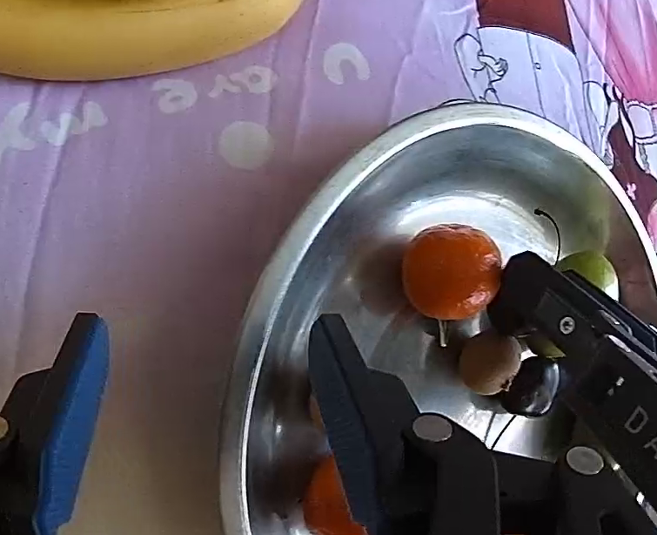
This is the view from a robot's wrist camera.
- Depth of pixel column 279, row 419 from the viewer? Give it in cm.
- Approx. 17.6 centimetres
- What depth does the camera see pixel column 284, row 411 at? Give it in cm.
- Approx. 17.7 centimetres
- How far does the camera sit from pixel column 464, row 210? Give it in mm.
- Approx. 221 millimetres
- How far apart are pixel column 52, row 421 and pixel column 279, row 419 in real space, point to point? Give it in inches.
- Approx. 4.1 inches
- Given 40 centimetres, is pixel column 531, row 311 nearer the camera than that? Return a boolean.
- True
